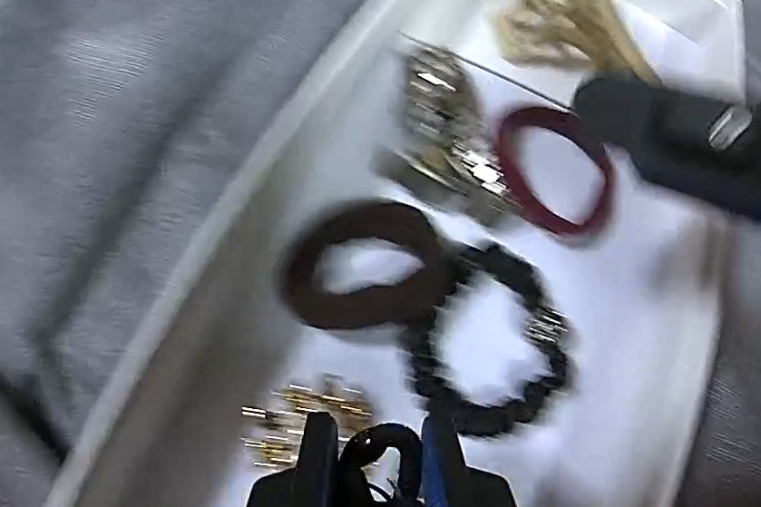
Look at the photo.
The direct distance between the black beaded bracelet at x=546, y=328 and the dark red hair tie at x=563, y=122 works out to 8.2 cm.
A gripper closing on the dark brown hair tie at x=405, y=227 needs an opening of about 5.0 cm.
